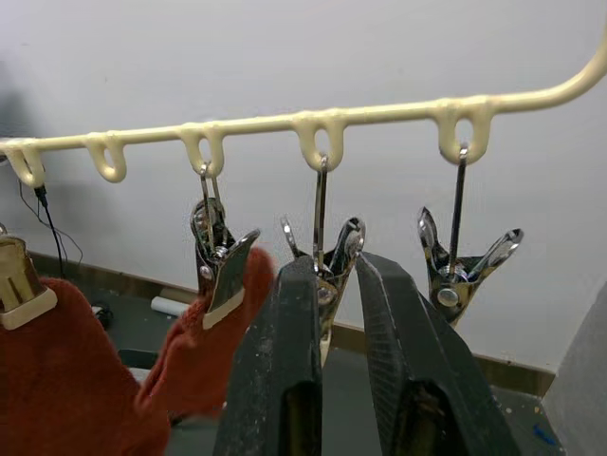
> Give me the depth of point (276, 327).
7.0 cm
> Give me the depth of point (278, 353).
6.5 cm
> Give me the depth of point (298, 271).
8.6 cm
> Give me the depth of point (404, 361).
6.3 cm
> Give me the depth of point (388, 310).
7.4 cm
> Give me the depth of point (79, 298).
19.8 cm
